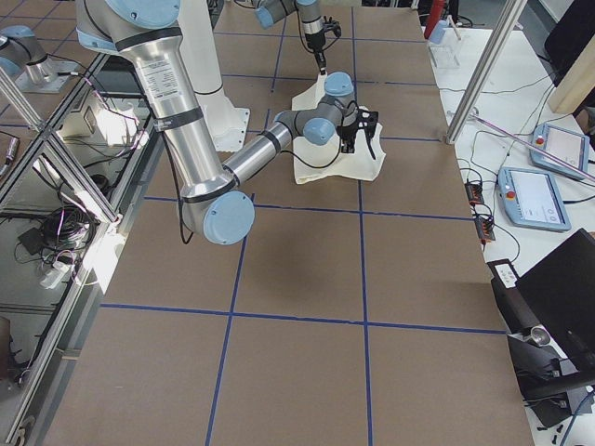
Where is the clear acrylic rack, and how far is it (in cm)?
(446, 54), 197.6 cm
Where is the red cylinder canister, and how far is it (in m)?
(435, 13), 2.009 m
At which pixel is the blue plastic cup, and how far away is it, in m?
(436, 36), 1.975 m
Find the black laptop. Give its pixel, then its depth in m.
(558, 295), 0.880 m
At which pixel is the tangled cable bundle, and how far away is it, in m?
(55, 243), 1.929 m
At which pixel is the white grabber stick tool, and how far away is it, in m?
(475, 112), 1.677 m
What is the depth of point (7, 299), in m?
1.79
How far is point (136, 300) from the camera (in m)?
1.04
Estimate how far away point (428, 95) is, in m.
1.63
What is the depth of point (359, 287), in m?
1.06
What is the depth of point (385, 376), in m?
0.92
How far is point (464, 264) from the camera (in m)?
1.11
